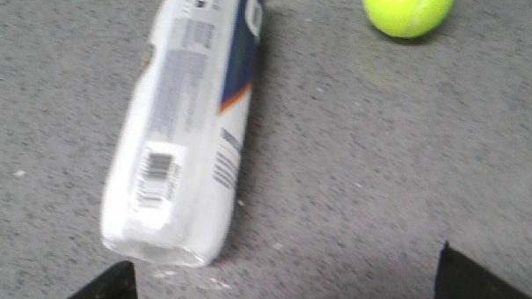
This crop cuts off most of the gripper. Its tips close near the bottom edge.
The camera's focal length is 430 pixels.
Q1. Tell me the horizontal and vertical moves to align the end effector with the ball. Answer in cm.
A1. Right by 8.7 centimetres; up by 7.4 centimetres.

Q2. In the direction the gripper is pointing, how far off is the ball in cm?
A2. 23.5 centimetres.

